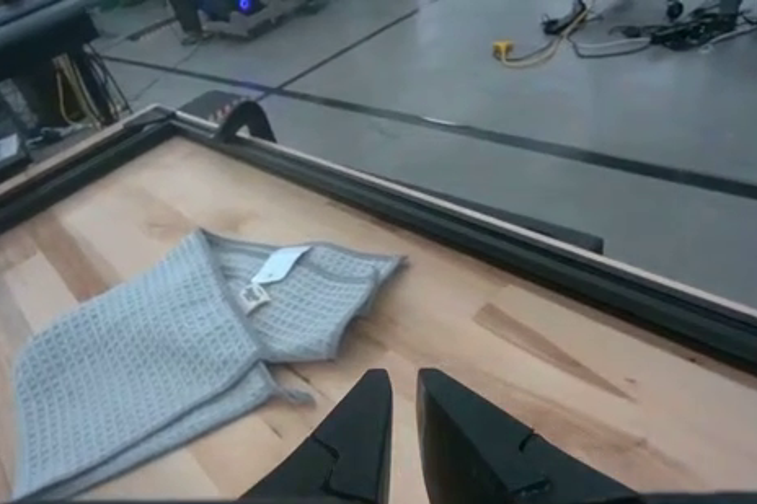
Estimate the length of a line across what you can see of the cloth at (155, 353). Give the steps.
Real size: about 28.8 cm
Edges: (17, 412), (389, 256)
Size in the image = sqrt((389 - 17)^2 + (412 - 256)^2) = 403 px
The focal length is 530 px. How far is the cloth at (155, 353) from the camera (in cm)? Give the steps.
Depth = focal length * real size / size in the image = 530 * 28.8 / 403 = 37.9 cm
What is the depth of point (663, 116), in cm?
201.1
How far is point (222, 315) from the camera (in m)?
0.373
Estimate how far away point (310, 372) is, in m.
0.340
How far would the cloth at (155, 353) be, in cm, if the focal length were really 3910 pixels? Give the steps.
Depth = focal length * real size / size in the image = 3910 * 28.8 / 403 = 279.4 cm
